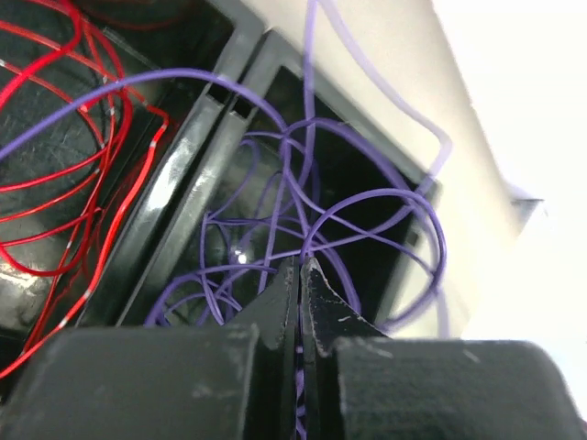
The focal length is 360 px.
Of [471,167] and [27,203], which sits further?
[471,167]

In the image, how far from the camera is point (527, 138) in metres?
0.382

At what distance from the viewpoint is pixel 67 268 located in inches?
6.39

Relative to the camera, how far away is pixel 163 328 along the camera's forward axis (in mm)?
35

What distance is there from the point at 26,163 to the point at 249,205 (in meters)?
0.109

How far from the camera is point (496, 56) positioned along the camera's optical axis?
0.337 metres

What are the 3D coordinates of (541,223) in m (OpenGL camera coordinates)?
(0.301, -0.003, -0.438)

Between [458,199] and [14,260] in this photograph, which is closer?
[14,260]

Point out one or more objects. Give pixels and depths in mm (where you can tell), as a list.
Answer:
- black divided box (197, 156): 121 mm
- purple cables (367, 211)
- red cables (62, 174)

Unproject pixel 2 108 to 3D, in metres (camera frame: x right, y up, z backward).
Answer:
(-0.125, 0.047, -0.150)

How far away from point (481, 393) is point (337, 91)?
140 millimetres

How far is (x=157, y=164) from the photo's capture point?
0.379 ft

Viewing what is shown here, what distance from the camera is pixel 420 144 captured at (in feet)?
1.000

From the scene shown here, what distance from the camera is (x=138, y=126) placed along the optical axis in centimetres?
17.9

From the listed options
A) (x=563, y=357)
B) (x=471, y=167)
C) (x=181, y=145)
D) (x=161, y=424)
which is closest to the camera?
(x=161, y=424)

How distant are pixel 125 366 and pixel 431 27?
0.351 m

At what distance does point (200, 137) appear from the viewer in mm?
120

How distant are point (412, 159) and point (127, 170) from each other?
0.457 ft
